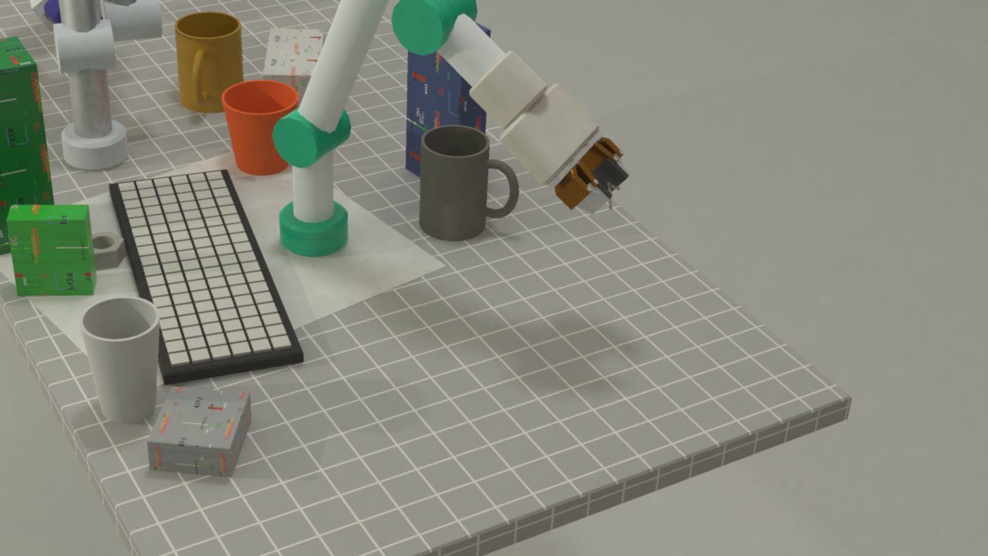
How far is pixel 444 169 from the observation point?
5.242 ft

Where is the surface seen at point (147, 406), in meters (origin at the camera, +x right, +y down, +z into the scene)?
(-0.306, 0.113, 1.365)

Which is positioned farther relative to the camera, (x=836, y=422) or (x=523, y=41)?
(x=523, y=41)

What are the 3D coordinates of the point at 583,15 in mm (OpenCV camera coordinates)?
(223, -654, 3856)

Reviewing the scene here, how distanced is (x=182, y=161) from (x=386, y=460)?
57.2 centimetres

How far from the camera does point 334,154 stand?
179.0cm

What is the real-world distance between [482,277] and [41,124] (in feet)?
1.523

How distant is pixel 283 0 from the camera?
2146 mm

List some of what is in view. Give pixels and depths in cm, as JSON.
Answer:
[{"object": "cup", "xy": [257, 123], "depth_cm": 168.9}, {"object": "mug", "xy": [459, 183], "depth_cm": 160.5}]

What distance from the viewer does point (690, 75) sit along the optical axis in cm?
360.3

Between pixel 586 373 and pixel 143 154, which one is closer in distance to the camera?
pixel 586 373

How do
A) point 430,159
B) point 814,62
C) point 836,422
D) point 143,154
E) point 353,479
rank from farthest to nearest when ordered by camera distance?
point 814,62 → point 143,154 → point 430,159 → point 836,422 → point 353,479

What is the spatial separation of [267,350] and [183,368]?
79 mm

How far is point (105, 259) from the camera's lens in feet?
5.119

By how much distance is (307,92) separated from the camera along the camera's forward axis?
1517mm

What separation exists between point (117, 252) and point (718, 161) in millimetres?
1911

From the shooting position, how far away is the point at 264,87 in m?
1.753

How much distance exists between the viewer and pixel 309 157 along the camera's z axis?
1.536m
